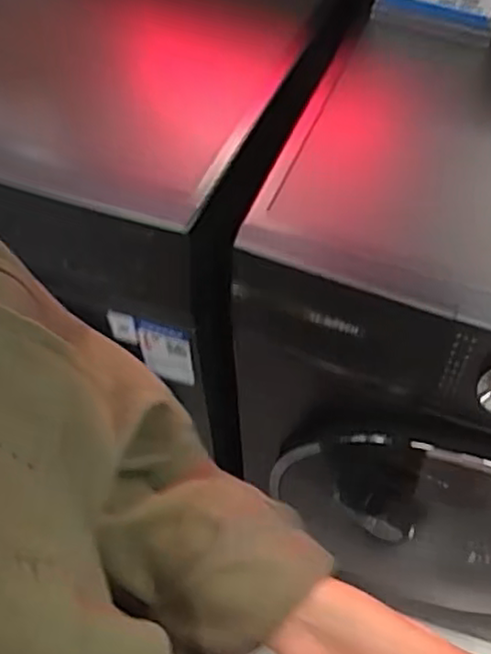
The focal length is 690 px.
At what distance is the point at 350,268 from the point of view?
66.7 centimetres

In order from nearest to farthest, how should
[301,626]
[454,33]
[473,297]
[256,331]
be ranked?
[301,626], [473,297], [256,331], [454,33]

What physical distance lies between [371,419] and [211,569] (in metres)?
0.448

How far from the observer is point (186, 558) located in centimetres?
35.1

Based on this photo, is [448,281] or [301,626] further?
[448,281]

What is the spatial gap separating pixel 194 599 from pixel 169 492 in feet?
0.227

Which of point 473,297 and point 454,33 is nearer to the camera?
point 473,297

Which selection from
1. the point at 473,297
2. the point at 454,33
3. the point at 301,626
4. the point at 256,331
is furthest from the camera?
the point at 454,33

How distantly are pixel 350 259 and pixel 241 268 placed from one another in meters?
0.105

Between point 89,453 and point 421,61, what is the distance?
2.718ft

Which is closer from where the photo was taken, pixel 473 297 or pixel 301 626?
pixel 301 626

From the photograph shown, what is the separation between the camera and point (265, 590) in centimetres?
33.7

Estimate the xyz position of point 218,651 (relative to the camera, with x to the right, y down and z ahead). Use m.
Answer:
(-0.015, 0.172, 0.344)

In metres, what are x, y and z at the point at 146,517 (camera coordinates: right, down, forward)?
(-0.054, 0.105, 0.371)

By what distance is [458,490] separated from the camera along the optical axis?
102.4cm

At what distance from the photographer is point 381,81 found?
100.3 cm

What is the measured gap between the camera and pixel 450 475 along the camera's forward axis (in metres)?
1.014

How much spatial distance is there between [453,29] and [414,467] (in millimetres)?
592

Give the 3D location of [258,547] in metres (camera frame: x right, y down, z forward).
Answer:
(0.006, 0.115, 0.345)

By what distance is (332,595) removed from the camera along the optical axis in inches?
13.22

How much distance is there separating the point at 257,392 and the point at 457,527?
0.512 m

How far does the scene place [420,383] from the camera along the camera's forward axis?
698 mm

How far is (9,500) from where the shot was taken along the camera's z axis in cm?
26.1
